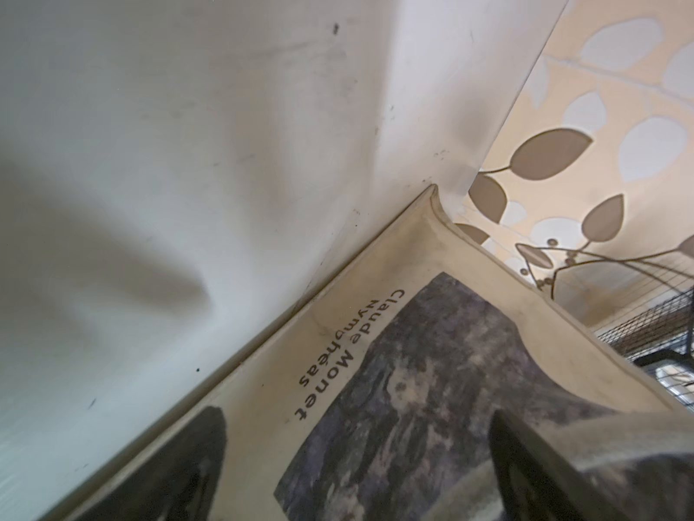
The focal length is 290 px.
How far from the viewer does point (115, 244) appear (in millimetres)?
77

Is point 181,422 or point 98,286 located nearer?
point 98,286

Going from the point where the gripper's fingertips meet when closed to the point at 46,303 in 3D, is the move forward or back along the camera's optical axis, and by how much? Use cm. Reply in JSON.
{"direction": "back", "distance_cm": 2.2}

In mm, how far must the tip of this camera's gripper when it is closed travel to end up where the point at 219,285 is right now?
72

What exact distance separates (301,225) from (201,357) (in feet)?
0.239

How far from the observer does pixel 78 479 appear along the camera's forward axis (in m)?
0.116

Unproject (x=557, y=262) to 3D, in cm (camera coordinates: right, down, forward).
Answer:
(40.3, 0.4, 53.5)

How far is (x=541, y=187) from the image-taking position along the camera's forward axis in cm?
48.6

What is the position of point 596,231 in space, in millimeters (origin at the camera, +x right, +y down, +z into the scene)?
(419, -45, 465)

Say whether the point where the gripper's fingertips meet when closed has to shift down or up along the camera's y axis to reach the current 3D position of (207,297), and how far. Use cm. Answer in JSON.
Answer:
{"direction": "up", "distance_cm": 3.7}

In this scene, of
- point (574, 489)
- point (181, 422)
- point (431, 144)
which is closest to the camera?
point (574, 489)

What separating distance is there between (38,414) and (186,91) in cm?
9.4

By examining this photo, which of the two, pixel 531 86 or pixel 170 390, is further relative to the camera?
pixel 531 86

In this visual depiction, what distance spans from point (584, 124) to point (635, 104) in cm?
5.4

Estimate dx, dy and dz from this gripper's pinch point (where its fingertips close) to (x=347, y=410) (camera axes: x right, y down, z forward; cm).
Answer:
(-0.3, 3.0, 7.4)

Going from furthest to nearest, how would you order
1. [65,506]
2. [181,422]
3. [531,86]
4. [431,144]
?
[531,86] > [431,144] > [181,422] > [65,506]

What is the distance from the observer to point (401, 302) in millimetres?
214

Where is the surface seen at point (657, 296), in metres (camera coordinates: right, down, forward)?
(0.513, 0.055, 0.453)

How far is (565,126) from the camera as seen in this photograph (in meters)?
0.421

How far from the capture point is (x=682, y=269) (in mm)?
415

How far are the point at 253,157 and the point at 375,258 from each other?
15.7 centimetres

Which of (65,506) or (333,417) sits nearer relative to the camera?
(65,506)

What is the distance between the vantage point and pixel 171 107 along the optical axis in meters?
0.069

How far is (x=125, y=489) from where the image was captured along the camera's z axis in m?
0.065

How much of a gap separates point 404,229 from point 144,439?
219mm

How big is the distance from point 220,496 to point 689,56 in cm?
58.5

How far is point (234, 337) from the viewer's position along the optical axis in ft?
0.493
